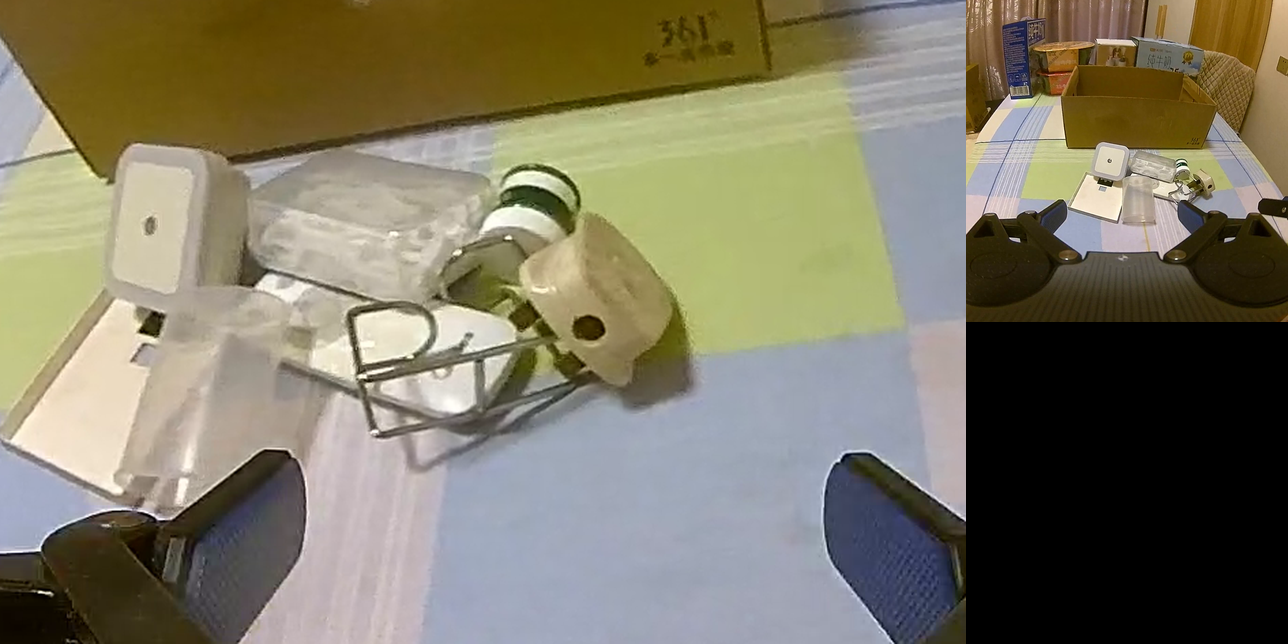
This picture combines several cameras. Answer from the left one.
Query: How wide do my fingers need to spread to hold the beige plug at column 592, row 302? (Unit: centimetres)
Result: 4.4 cm
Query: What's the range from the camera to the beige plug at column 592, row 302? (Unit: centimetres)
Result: 29.5 cm
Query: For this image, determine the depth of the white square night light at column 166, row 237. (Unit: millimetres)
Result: 376 mm
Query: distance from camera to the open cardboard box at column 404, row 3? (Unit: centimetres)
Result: 39.2 cm
